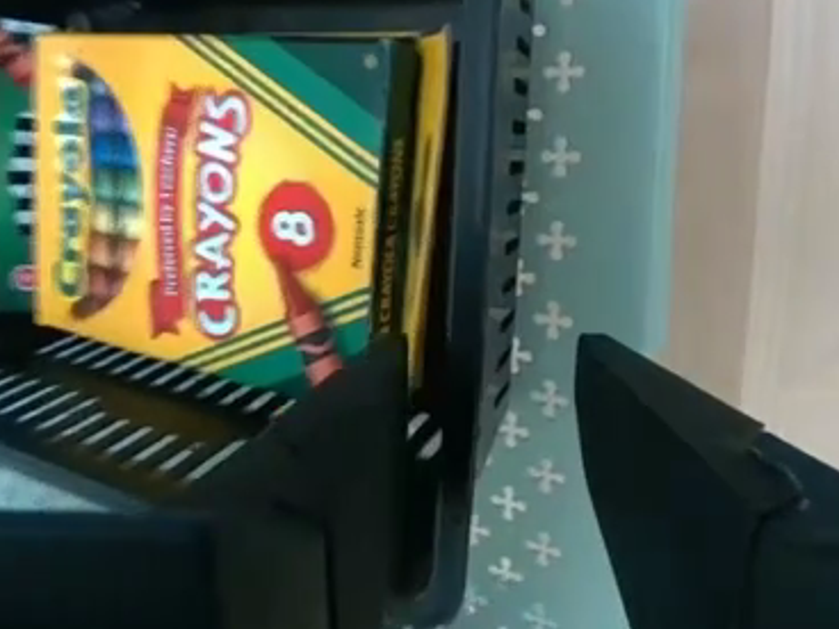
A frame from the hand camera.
* **left/right shift for the basket at [470, 94]:** Left 0.4 cm
* **left/right shift for the crayon box at [199, 197]:** Left 5.7 cm
* **end effector to the crayon box at [199, 197] axial:** 5.1 cm
